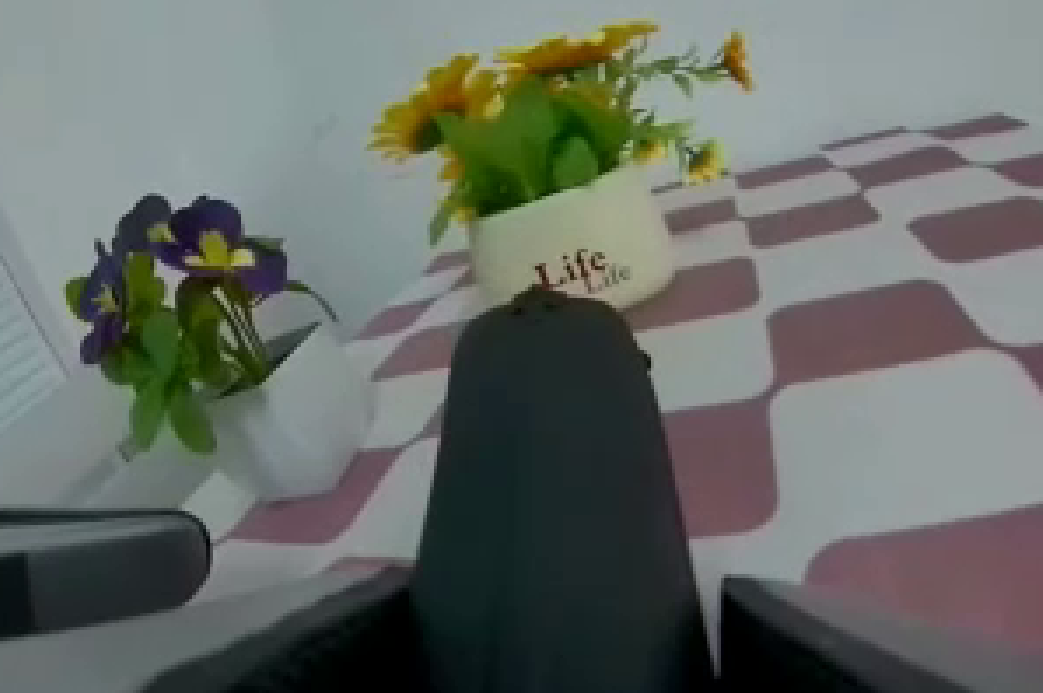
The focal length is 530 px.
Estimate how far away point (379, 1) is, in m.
0.527
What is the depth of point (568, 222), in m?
0.279
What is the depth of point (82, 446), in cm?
53.5
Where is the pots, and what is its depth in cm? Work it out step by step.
Location: (575, 253)
Endpoints: (476, 284), (662, 222)
Apparent size = sqrt((662 - 476)**2 + (284 - 222)**2) = 196 px
Real size ~ 11.3 cm
Distance = focal length * real size / apparent size = 530 * 11.3 / 196 = 30.6 cm
